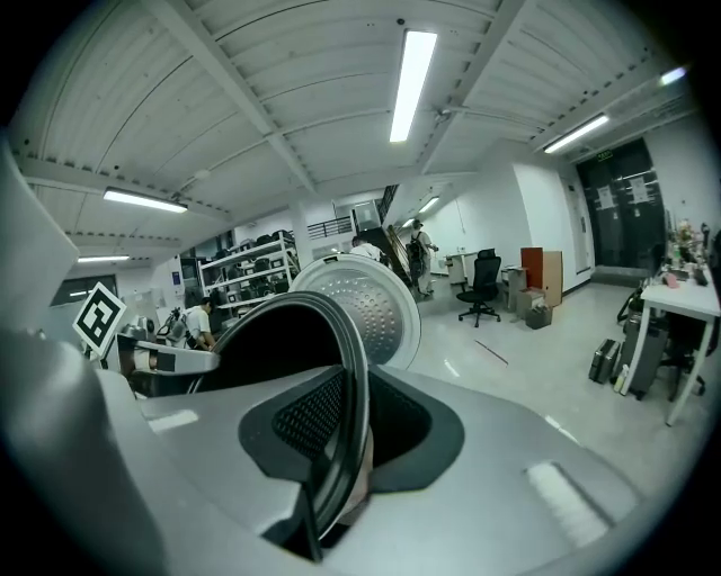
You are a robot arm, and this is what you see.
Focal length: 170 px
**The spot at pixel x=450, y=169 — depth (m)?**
About 2.700 meters from the camera.

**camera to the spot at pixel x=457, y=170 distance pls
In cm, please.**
Close to 269.8 centimeters.

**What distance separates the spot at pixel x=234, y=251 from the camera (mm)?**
Roughly 2838 millimeters.

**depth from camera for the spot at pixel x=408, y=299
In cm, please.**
Estimated at 27.0 centimeters.

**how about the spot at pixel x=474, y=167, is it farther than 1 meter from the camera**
yes

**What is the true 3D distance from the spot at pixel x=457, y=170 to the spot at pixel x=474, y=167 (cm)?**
39.9 centimeters or so.

